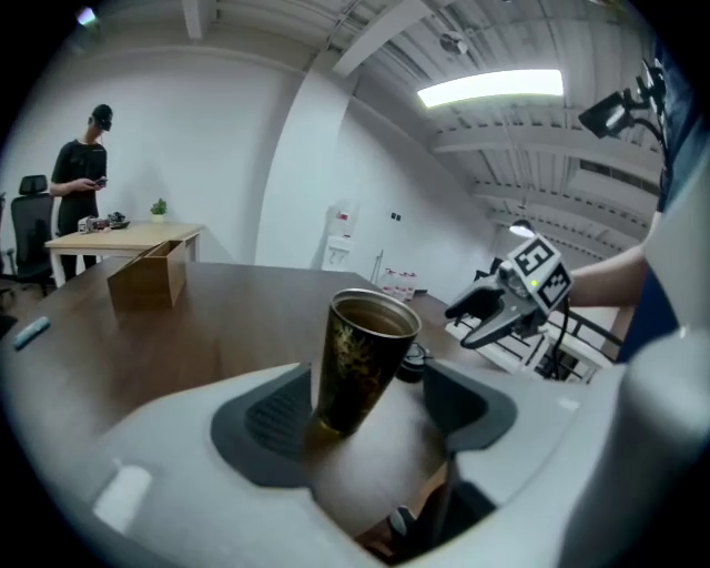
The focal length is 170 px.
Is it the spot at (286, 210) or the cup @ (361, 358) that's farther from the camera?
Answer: spot at (286, 210)
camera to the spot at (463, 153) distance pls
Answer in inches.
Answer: 86
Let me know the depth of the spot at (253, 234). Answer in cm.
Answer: 153
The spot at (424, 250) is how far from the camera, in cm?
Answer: 300
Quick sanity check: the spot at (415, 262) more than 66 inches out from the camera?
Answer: Yes
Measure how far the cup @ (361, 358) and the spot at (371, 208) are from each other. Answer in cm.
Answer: 228
